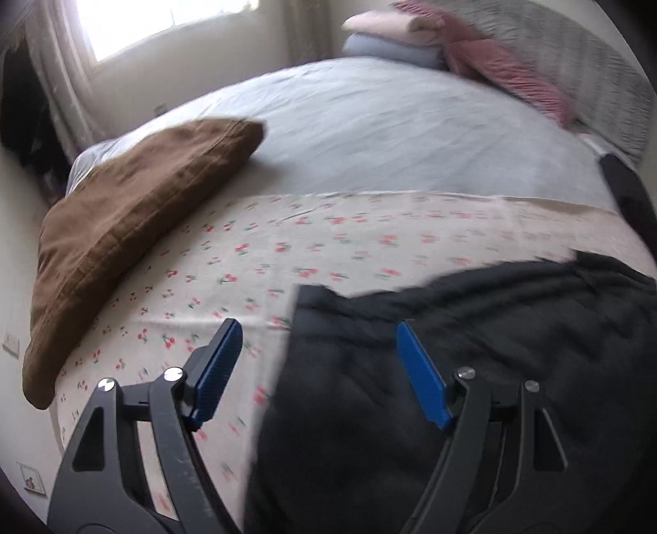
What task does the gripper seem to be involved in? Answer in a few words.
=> Handling or folding laundry
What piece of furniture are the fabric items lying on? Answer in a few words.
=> A bed
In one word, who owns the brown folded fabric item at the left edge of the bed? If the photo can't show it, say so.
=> Unknown
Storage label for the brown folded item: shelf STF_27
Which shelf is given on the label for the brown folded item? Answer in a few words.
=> Shelf STF_27
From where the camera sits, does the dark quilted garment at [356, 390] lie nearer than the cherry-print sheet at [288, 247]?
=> Yes.
